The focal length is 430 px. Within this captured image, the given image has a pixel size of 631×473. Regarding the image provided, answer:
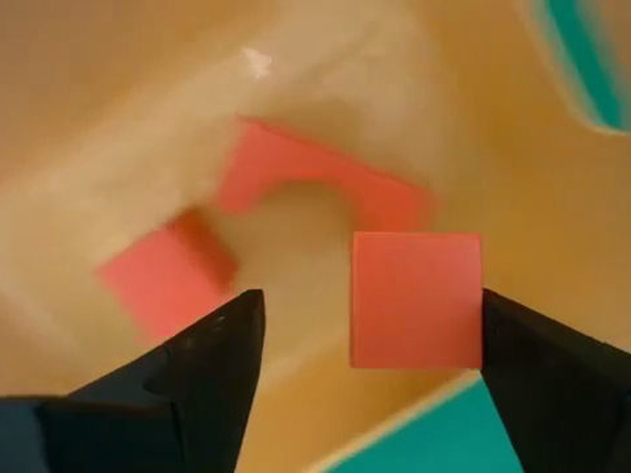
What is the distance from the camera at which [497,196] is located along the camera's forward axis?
15.0 centimetres

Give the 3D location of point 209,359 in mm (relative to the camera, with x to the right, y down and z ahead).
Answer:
(-18, 20, 71)

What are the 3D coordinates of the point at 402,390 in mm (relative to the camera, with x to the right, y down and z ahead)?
(26, 47, 127)

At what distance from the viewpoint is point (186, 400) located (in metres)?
0.062

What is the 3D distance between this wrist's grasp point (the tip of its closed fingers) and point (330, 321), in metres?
0.054

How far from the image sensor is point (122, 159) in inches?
5.56

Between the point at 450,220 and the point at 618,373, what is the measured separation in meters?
0.096

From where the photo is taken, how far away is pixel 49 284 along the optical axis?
5.82 inches

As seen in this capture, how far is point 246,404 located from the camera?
0.091 m

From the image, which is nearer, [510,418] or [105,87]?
[510,418]

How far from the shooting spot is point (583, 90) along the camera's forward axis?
0.150 meters

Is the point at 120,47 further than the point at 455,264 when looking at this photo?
Yes

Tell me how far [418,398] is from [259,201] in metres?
0.081

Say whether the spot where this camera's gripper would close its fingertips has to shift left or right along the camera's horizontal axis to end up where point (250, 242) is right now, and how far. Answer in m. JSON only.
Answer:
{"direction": "left", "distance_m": 0.036}

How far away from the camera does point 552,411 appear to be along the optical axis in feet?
0.233

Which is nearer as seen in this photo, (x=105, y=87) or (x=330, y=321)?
(x=105, y=87)

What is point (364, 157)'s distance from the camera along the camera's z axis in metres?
0.147

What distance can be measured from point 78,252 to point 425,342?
0.394ft

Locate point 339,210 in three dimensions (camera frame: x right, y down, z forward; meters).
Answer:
(0.009, -0.009, 0.149)

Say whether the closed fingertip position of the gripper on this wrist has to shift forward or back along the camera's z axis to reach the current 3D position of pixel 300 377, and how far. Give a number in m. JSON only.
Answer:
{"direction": "forward", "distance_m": 0.050}

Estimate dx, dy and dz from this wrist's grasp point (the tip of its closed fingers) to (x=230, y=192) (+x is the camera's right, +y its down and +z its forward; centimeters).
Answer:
(-3.8, -3.3, 1.9)

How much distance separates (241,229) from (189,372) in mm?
88

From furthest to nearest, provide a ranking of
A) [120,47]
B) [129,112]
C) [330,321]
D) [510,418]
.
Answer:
1. [330,321]
2. [129,112]
3. [120,47]
4. [510,418]

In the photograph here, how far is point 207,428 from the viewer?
0.070 metres

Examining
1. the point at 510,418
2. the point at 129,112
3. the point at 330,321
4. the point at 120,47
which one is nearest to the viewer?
the point at 510,418

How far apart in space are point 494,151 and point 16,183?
6.17 inches

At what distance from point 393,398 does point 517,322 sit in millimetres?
57
